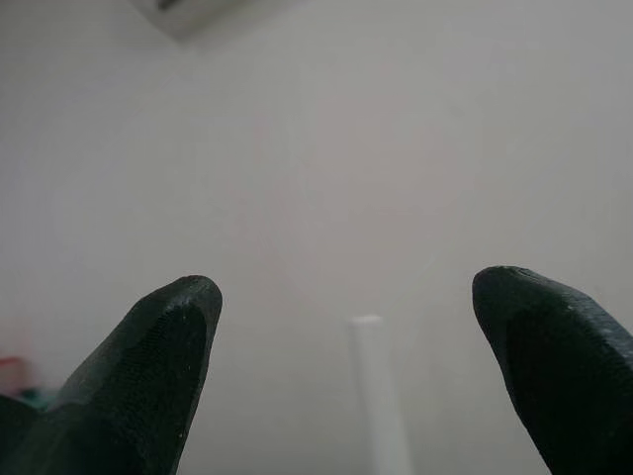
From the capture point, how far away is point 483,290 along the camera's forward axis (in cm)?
9.6

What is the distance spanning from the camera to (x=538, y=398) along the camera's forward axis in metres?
0.07

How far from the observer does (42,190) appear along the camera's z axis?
88.2 cm

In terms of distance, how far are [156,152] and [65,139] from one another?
230 millimetres

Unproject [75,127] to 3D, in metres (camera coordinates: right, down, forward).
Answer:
(-0.533, -0.249, 0.870)

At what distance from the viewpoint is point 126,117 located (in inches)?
33.14

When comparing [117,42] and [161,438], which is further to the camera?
[117,42]

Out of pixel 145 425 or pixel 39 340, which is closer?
pixel 145 425

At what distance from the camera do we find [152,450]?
64 mm

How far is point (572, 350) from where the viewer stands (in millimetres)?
67

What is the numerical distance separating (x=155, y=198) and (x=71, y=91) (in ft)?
1.07

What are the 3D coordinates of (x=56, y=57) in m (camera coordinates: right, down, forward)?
(-0.590, -0.412, 0.892)

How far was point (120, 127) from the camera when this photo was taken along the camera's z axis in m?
0.84

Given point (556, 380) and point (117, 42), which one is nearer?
point (556, 380)

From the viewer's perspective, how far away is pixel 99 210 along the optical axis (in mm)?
845

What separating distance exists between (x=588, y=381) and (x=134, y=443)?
7.1 cm

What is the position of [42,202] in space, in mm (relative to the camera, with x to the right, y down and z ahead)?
(-614, -86, 881)

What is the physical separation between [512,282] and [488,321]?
1.0cm

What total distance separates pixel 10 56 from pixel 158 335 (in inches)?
46.86

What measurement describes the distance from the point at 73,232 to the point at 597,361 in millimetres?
979

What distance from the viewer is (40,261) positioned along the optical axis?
34.38 inches
